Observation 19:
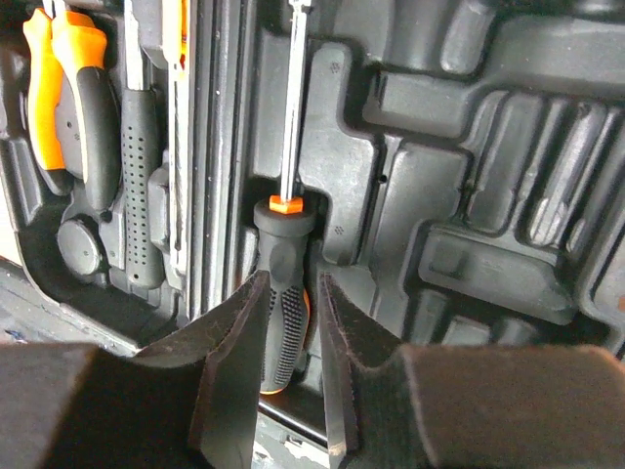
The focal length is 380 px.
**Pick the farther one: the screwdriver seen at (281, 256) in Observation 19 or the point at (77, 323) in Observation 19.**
As for the screwdriver seen at (281, 256) in Observation 19 and the point at (77, 323) in Observation 19, the farther away is the point at (77, 323) in Observation 19.

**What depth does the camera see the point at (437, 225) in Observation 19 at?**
The point at (437, 225) in Observation 19 has a depth from the camera of 134 mm.

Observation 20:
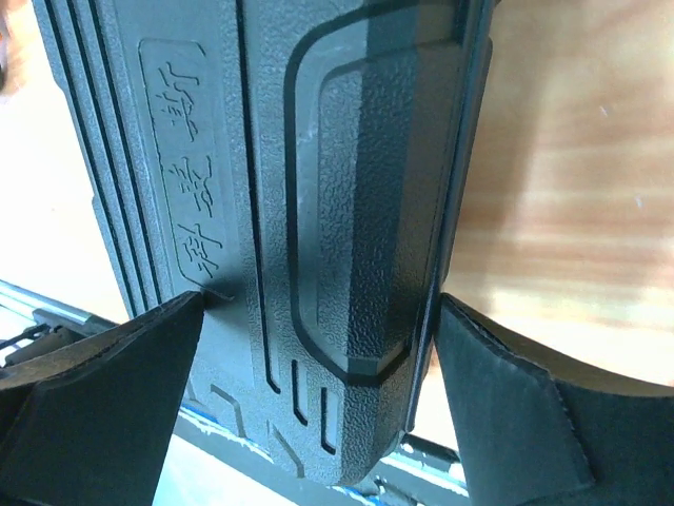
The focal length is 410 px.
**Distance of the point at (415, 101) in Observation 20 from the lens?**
The distance between the lens and the point at (415, 101) in Observation 20 is 80 mm.

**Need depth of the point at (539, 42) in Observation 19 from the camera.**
From where the picture was taken, the point at (539, 42) in Observation 19 is about 114 mm away.

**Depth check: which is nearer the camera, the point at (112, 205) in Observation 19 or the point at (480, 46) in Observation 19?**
Between the point at (480, 46) in Observation 19 and the point at (112, 205) in Observation 19, the nearer to the camera turns out to be the point at (480, 46) in Observation 19.

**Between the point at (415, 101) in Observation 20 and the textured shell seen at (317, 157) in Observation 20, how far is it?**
The distance of the textured shell seen at (317, 157) in Observation 20 from the point at (415, 101) in Observation 20 is about 24 mm.

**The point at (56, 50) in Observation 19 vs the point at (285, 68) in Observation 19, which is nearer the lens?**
Of the point at (56, 50) in Observation 19 and the point at (285, 68) in Observation 19, nearest the camera position is the point at (285, 68) in Observation 19.

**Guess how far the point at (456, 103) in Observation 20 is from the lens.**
The depth at the point at (456, 103) in Observation 20 is 92 mm.

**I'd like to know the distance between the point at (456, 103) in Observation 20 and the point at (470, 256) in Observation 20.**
The Euclidean distance from the point at (456, 103) in Observation 20 to the point at (470, 256) in Observation 20 measures 77 mm.

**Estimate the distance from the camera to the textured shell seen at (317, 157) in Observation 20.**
The textured shell seen at (317, 157) in Observation 20 is at a depth of 92 mm.

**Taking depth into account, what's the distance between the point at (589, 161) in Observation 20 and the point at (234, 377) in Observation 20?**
From the point at (589, 161) in Observation 20 to the point at (234, 377) in Observation 20 it is 141 mm.

